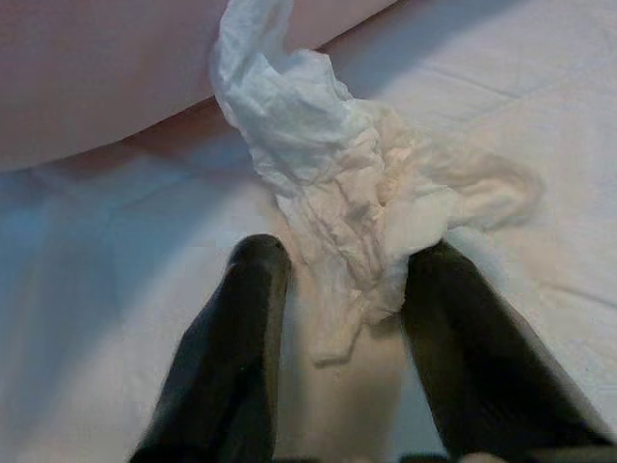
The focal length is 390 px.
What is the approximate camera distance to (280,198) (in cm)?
11.0

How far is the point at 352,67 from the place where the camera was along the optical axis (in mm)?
138

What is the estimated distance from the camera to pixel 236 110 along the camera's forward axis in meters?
0.10

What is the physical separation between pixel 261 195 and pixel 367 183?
3.5 cm

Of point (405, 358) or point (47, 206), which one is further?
point (47, 206)

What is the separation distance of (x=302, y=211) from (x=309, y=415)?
4.9 centimetres

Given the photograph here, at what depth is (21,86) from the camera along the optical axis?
0.251ft

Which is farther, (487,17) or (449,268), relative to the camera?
(487,17)

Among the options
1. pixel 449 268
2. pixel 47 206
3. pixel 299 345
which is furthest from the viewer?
pixel 47 206

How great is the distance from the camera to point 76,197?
0.390ft

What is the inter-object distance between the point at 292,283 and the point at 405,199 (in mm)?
36

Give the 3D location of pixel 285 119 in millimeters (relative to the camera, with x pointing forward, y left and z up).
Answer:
(97, 6, 27)

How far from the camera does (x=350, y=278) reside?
94 mm

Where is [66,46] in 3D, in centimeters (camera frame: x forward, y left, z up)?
(7.2, 4.5, 3.3)

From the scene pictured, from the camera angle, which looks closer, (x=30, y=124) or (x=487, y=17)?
(x=30, y=124)

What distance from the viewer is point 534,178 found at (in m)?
0.12

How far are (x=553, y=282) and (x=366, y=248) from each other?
0.171 feet

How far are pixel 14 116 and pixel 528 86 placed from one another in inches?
6.21

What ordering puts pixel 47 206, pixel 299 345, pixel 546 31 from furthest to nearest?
pixel 546 31 > pixel 47 206 > pixel 299 345

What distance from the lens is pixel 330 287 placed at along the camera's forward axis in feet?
0.31

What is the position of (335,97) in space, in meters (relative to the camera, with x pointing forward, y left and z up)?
(0.103, -0.007, 0.034)

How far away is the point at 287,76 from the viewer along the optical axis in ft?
0.33

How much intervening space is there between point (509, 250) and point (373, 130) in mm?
48
